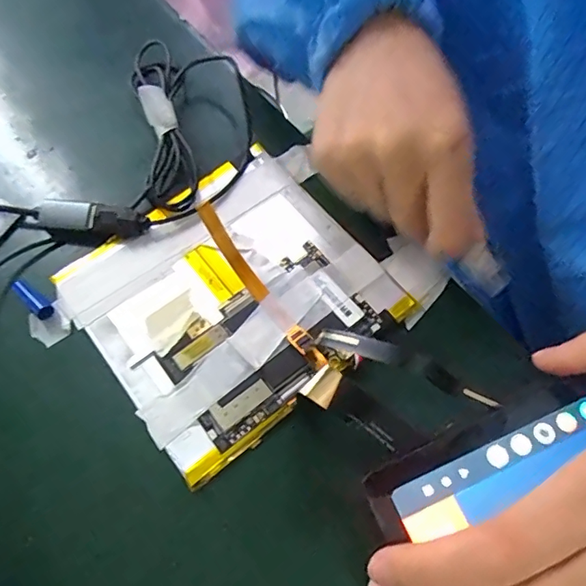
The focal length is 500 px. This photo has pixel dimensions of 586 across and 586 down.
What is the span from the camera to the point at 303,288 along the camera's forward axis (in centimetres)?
23.8

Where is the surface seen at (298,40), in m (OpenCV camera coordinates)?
(0.003, -0.121, 0.240)

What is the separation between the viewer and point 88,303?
242 millimetres

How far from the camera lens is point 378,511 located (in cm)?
18.0

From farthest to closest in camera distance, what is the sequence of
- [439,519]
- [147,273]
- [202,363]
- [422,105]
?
[147,273] > [202,363] > [422,105] > [439,519]

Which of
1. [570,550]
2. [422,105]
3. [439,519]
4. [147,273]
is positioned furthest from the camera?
[147,273]

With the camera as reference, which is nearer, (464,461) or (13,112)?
(464,461)

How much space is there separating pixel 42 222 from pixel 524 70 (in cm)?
25.1

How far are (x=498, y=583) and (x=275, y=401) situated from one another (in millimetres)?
107

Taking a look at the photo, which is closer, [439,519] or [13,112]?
[439,519]

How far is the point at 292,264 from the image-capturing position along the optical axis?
24.7 cm

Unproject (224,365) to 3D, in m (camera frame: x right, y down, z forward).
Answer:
(-0.031, 0.033, 0.225)

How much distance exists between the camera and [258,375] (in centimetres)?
22.2

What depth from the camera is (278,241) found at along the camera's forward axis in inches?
9.95

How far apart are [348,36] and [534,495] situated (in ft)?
0.660

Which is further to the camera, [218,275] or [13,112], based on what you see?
[13,112]

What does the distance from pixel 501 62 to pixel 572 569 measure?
0.221 m

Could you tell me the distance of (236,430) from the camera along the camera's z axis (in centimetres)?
21.5

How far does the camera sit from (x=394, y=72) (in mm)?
218

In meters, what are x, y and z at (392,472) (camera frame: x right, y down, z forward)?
(0.037, 0.067, 0.187)

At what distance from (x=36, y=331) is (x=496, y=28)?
270 millimetres

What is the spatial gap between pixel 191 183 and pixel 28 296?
0.325ft

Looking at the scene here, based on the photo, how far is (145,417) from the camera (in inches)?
8.65
